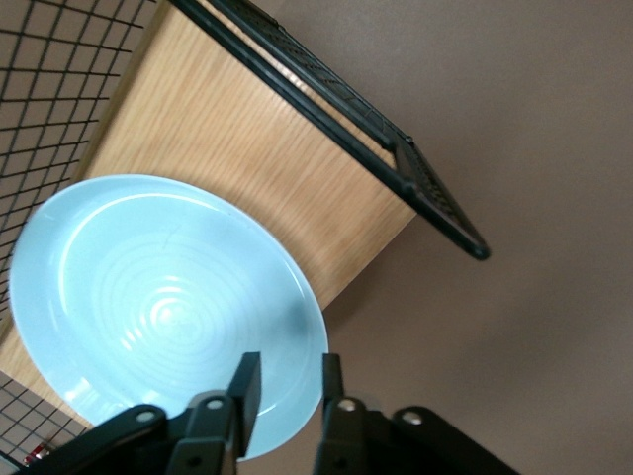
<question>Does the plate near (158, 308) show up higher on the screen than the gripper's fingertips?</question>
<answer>Yes.</answer>
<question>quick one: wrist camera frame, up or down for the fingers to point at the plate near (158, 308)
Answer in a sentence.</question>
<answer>In the camera picture, the vertical way to aim at the plate near (158, 308) is up.</answer>
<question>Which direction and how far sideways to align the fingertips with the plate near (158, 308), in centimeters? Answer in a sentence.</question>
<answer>Laterally, the plate near (158, 308) lies away from the gripper tips by 8.0 centimetres to the left.</answer>
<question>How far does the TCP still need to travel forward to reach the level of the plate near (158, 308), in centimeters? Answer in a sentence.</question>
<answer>The plate near (158, 308) lies ahead of the gripper tips, along the gripper axis, by 5.5 centimetres.</answer>
